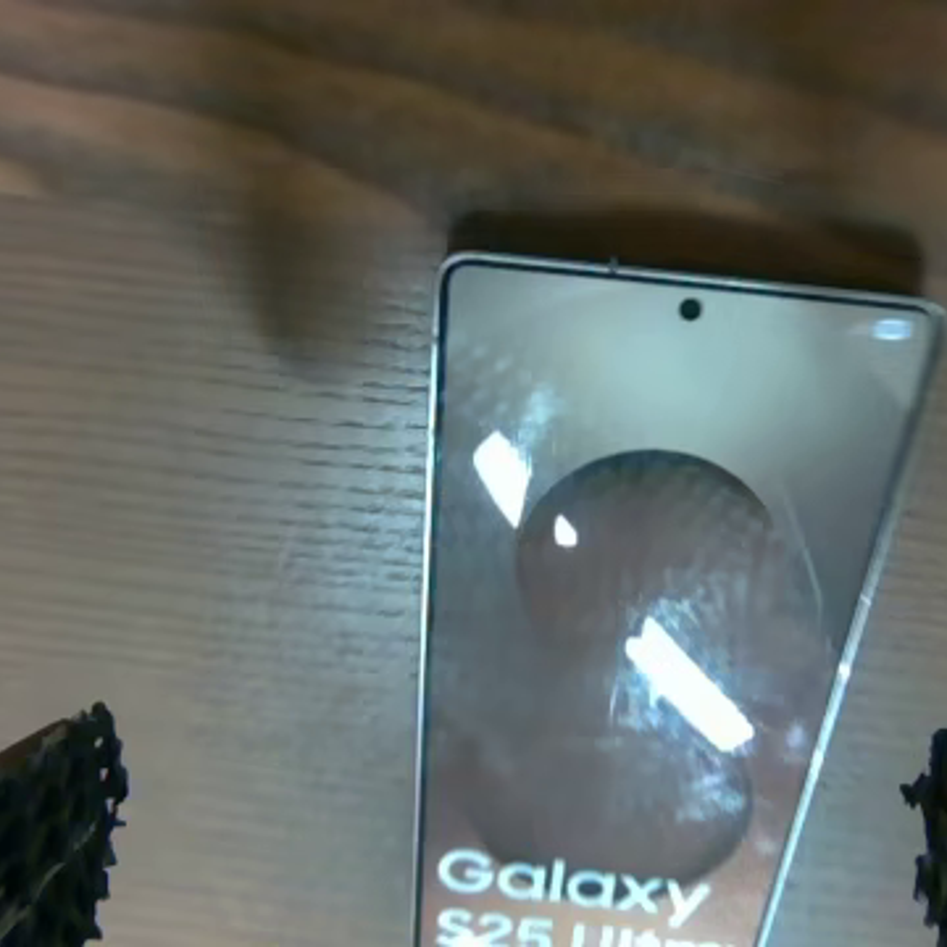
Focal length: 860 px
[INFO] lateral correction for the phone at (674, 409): 23 millimetres right.
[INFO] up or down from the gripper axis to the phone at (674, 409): Up.
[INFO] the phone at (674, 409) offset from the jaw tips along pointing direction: 58 millimetres.
